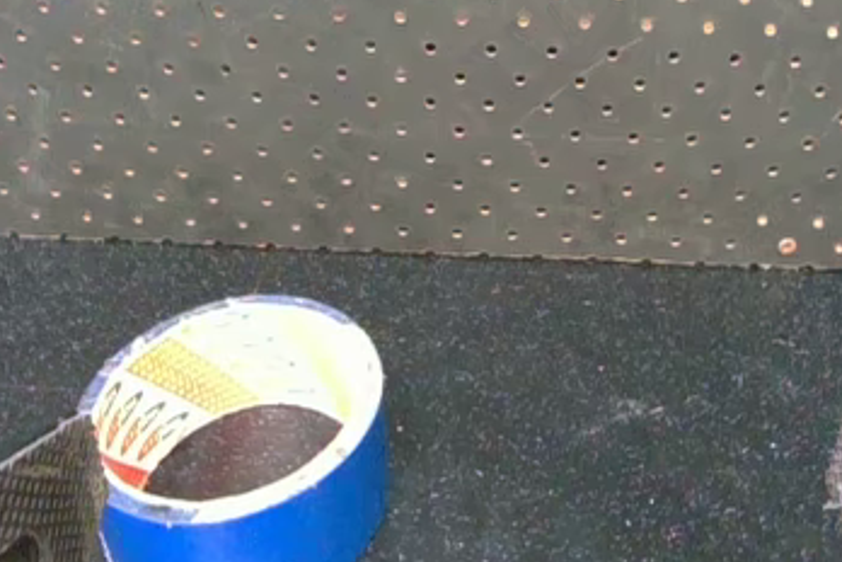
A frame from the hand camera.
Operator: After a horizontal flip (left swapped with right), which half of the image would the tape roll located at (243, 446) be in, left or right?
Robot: right
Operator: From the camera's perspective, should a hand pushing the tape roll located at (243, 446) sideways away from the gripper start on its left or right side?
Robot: right
